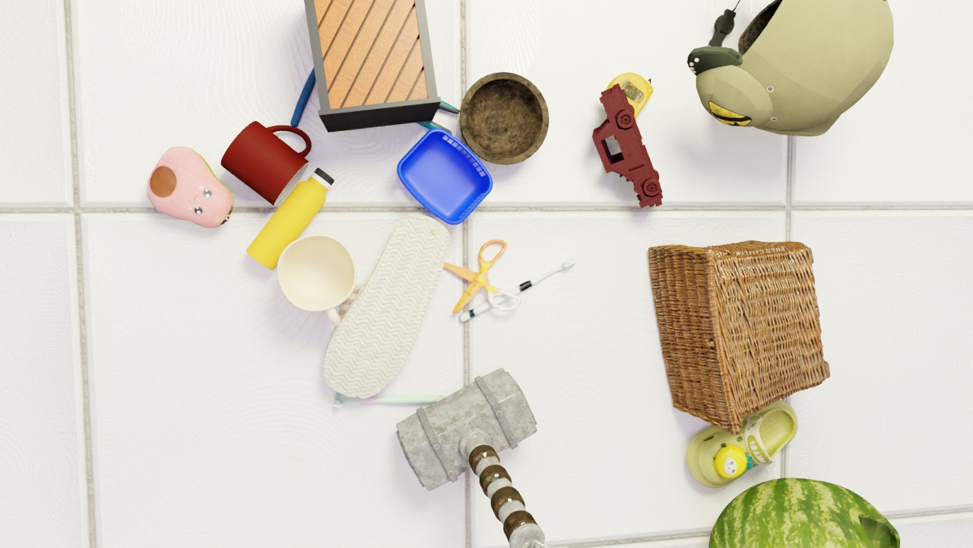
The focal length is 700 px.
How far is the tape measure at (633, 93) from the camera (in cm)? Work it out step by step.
Opposite edges: (613, 78), (642, 109)
Real size parallel to the image plane ≈ 6.1 cm
Size in pixels = √((642 − 613)² + (109 − 78)²) = 42 px
Distance = focal length × real size ÷ size in pixels = 700 × 6.1 ÷ 42 = 101.7 cm
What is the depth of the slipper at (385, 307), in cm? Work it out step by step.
Opposite edges: (441, 223), (341, 395)
Real size parallel to the image plane ≈ 26.8 cm
Size in pixels = √((441 − 341)² + (395 − 223)²) = 199 px
Distance = focal length × real size ÷ size in pixels = 700 × 26.8 ÷ 199 = 94.3 cm
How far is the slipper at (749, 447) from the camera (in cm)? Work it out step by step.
Opposite edges: (689, 470), (796, 417)
Real size parallel to the image plane ≈ 17.8 cm
Size in pixels = √((796 − 689)² + (470 − 417)²) = 119 px
Distance = focal length × real size ÷ size in pixels = 700 × 17.8 ÷ 119 = 104.7 cm
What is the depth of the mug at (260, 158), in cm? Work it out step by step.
Opposite edges: (300, 129), (254, 191)
Real size parallel to the image plane ≈ 10.0 cm
Size in pixels = √((300 − 254)² + (191 − 129)²) = 77 px
Distance = focal length × real size ÷ size in pixels = 700 × 10.0 ÷ 77 = 90.9 cm
